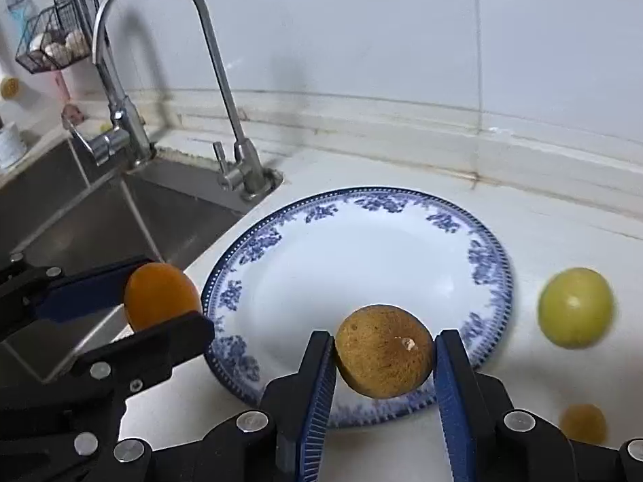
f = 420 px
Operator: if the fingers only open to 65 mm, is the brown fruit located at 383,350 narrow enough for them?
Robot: Yes
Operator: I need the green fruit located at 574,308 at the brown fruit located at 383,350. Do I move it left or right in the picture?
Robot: left
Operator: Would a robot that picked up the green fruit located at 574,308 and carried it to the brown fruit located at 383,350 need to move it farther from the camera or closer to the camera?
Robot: closer
